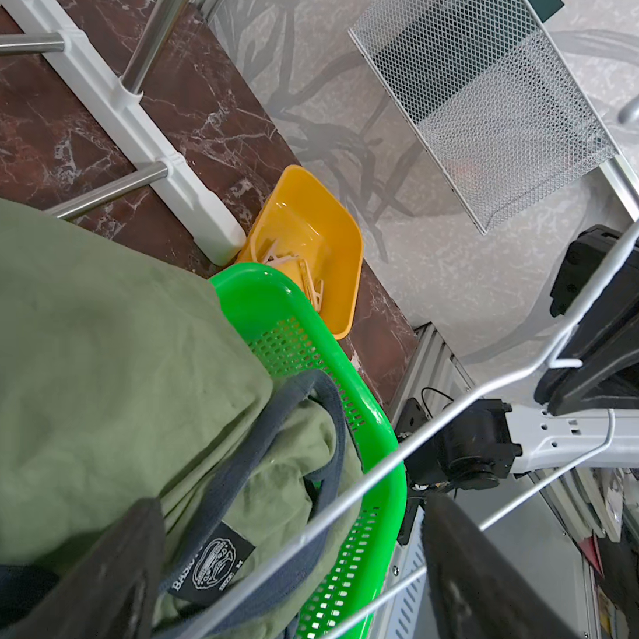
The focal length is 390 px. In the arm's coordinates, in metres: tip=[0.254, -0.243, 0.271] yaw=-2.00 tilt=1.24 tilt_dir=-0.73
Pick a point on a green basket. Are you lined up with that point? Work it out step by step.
Green basket: pixel (266, 307)
Where the gripper would land if lowered vertically: (37, 580)
Error right in the image ≈ 0.119 m
Error up in the image ≈ 0.215 m
Image right, in the arm's axes = (cos(yaw), sin(yaw)) = (cos(-2.00), sin(-2.00)) = (-0.416, -0.909)
Image up, in the arm's axes = (-sin(yaw), cos(yaw)) = (0.909, -0.416)
Move = error right · image right + error up · image up = 0.119 · (-0.416, -0.909) + 0.215 · (0.909, -0.416) = (0.146, -0.198) m
Target = tip + move = (0.254, -0.243) + (0.146, -0.198) = (0.400, -0.441) m
Length of the move = √(0.146² + (-0.198)²) = 0.246 m
Lined up (within 0.02 m)? 0.246 ≥ 0.02, so no
